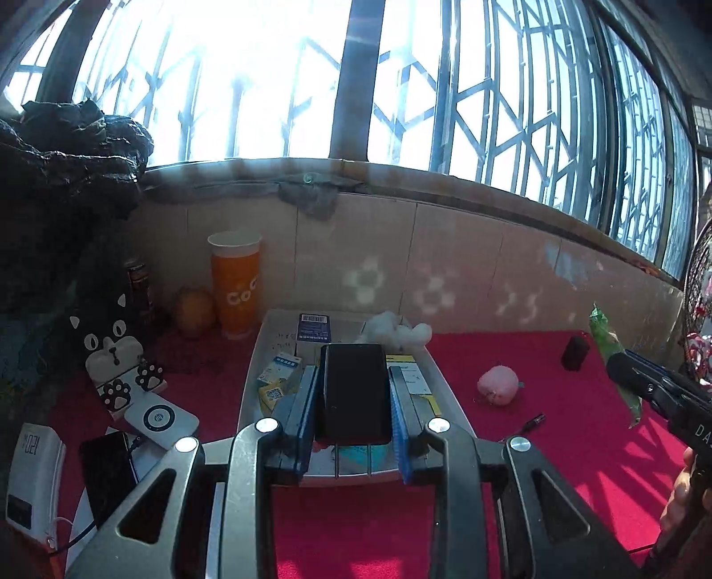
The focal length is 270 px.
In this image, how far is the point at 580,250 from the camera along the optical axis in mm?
519

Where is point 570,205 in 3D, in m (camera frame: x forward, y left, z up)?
(0.709, -0.789, 0.348)

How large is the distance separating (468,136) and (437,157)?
170 millimetres

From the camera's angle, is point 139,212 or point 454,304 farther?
point 454,304

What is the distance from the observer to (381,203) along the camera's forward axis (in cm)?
43.1

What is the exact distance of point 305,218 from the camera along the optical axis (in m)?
0.424

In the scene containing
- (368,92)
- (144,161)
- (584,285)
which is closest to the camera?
(144,161)

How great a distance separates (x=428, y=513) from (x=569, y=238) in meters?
0.701

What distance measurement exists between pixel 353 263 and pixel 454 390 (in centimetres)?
26.7

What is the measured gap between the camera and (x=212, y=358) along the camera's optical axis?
1.227 ft

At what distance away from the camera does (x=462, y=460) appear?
62 mm

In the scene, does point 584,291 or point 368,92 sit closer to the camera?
point 368,92

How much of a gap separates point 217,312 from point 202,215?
0.165 m

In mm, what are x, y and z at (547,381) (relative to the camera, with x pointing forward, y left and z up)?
(407, -369, -152)

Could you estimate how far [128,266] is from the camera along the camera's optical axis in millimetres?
333

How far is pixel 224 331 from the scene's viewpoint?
423mm

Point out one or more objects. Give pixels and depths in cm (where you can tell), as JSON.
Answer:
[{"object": "black charger", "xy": [575, 353], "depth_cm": 42.2}, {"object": "white tray", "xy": [447, 394], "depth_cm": 32.7}, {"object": "black phone", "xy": [354, 393], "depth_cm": 10.4}, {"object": "small boxes", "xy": [280, 377]}, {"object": "pink plush toy", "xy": [498, 385], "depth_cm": 34.5}, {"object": "orange cup", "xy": [235, 290], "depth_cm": 38.5}]

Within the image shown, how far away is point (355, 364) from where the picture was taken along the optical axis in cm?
11.2
